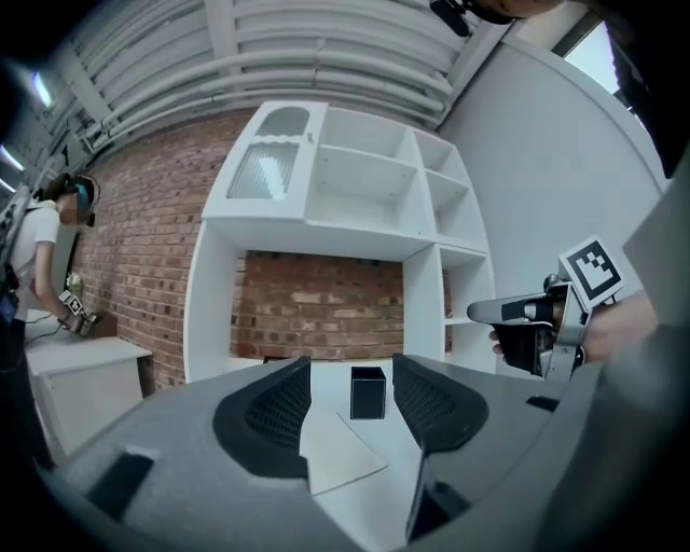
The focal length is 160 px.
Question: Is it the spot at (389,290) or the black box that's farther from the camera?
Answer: spot at (389,290)

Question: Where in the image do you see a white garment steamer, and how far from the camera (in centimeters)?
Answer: white garment steamer not found

